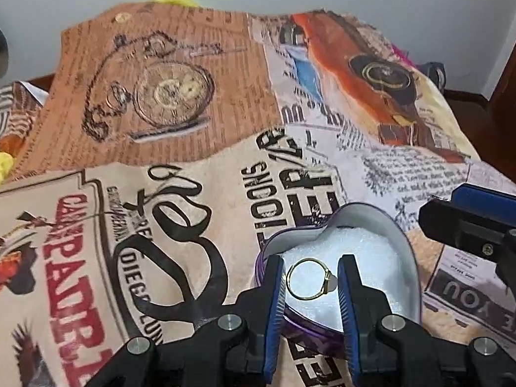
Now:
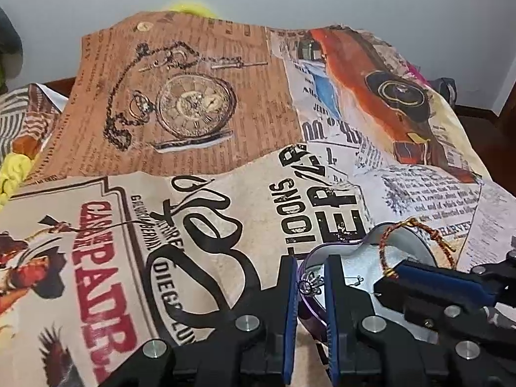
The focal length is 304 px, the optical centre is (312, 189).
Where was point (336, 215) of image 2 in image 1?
[309, 197]
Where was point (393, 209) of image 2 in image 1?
[373, 189]
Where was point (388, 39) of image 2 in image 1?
[372, 24]
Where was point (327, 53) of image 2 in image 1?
[309, 37]
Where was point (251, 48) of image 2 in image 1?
[231, 34]
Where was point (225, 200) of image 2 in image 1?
[197, 187]
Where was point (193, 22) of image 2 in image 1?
[173, 11]
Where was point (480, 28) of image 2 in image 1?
[468, 12]
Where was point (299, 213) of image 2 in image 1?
[270, 197]
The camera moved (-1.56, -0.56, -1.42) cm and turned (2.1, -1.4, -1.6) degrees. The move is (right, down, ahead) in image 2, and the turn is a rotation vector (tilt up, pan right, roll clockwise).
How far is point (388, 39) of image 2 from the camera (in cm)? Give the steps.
In image 1: (372, 24)
Lens distortion: too large to triangulate
Estimated depth ~ 140.6 cm
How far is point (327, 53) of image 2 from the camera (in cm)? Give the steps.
In image 1: (309, 37)
Lens distortion: too large to triangulate
Estimated depth ~ 65.7 cm
